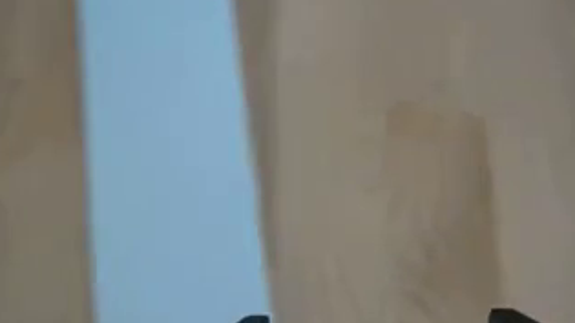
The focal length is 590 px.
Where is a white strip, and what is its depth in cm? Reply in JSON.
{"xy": [161, 177], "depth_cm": 18.9}
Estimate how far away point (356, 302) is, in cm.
19.8
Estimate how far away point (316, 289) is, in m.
0.195
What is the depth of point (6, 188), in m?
0.173
